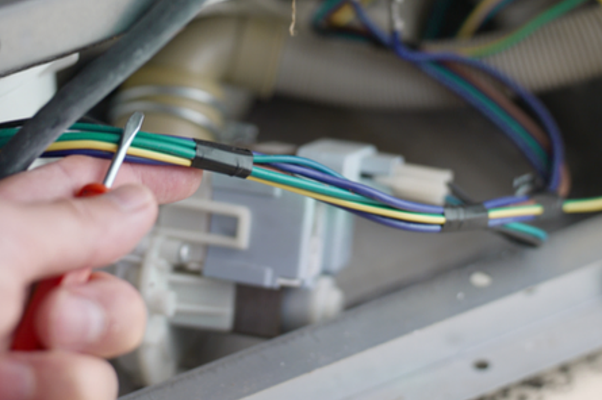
From the camera's viewpoint, the closer of the screwdriver at [50, 284] and the purple wire at [487, 70] is the screwdriver.
From the camera's viewpoint, the closer of the gray ribbed hose at [521, 62] and the wire bundle at [196, 156] is the wire bundle.
From the camera's viewpoint, the closer of the spot at [346, 50] and the spot at [489, 306] is the spot at [489, 306].
From the camera's viewpoint, the closer of the spot at [581, 108] and the spot at [115, 0] is the spot at [115, 0].
distance from the wire bundle at [196, 156] to the purple wire at [487, 70] is roughly 20.1 cm
